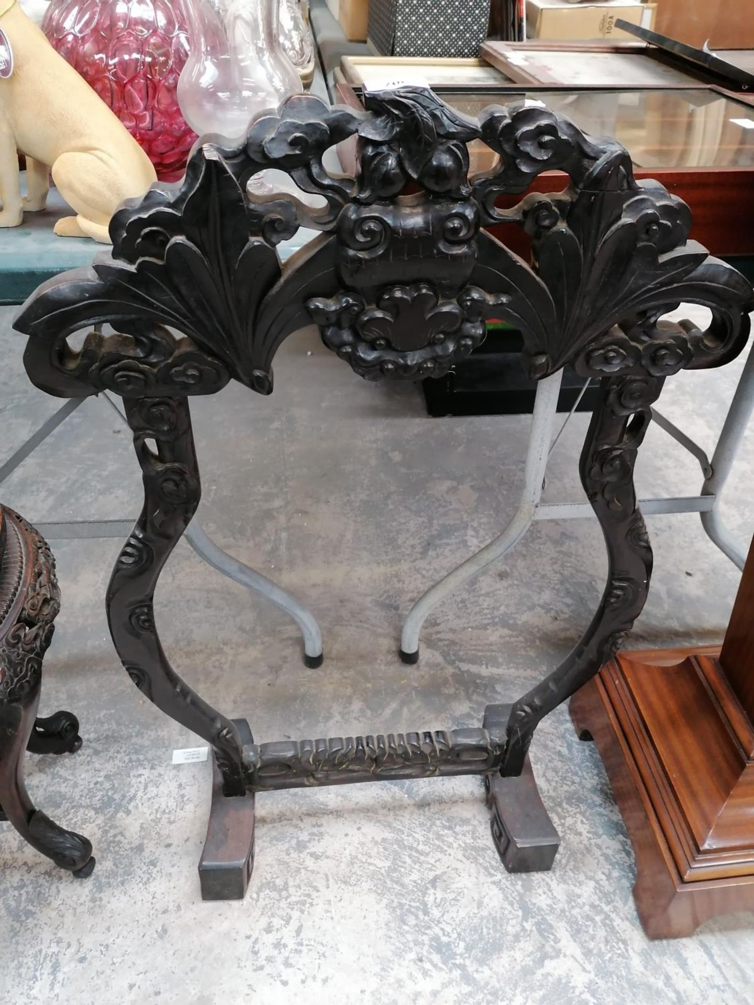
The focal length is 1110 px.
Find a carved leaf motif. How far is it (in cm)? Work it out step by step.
Location: (179, 282)
Edge pixels: (24, 328), (274, 252)
Span in pixels = √((274 - 24)² + (328 - 252)²) = 261 px
Physical span ≈ 27.1 cm
Depth = focal length × physical span / span in pixels = 1110 × 27.1 / 261 = 115.3 cm
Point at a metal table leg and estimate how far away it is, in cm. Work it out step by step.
Location: (509, 533)
Edge pixels: (408, 661), (561, 370)
Span in pixels = √((561 - 408)² + (661 - 370)²) = 329 px
Physical span ≈ 53.3 cm
Depth = focal length × physical span / span in pixels = 1110 × 53.3 / 329 = 179.8 cm
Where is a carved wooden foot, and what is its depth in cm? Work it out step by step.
Location: (229, 837)
Edge pixels: (223, 900), (239, 718)
Span in pixels = √((239 - 223)² + (900 - 718)²) = 183 px
Physical span ≈ 25.8 cm
Depth = focal length × physical span / span in pixels = 1110 × 25.8 / 183 = 156.5 cm
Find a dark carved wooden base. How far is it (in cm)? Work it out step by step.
Location: (353, 759)
Edge pixels: (211, 807), (534, 783)
Span in pixels = √((534 - 211)² + (807 - 783)²) = 324 px
Physical span ≈ 46.7 cm
Depth = focal length × physical span / span in pixels = 1110 × 46.7 / 324 = 160.0 cm
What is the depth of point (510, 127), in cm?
109.5
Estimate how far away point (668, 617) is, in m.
2.057
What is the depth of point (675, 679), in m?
1.687
